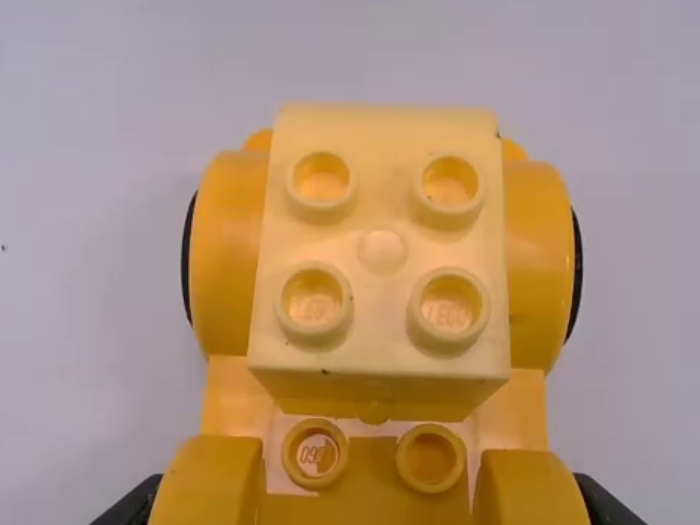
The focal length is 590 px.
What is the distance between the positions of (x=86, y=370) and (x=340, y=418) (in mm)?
58

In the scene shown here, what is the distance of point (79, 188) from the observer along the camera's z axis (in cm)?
13.0

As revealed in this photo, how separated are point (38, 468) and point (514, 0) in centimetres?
14.6

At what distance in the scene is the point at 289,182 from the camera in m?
0.075

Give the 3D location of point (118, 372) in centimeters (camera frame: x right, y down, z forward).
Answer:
(-4.5, 2.1, 11.3)

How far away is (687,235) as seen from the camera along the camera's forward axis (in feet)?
0.392

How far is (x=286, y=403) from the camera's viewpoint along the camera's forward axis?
0.278ft

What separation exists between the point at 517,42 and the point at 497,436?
0.313 ft

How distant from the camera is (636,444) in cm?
10.4

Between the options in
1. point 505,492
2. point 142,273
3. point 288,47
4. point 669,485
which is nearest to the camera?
point 505,492

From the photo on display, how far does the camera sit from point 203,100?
5.40 inches

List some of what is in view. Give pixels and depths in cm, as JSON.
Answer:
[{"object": "pale yellow block", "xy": [381, 247], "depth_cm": 7.4}]

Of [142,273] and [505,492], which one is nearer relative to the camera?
[505,492]

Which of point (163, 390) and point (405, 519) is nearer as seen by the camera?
point (405, 519)

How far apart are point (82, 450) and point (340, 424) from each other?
5.5cm

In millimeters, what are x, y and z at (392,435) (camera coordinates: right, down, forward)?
(6, 25, 84)

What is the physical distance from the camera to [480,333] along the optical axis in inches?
2.72

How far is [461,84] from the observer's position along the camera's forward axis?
13.6cm
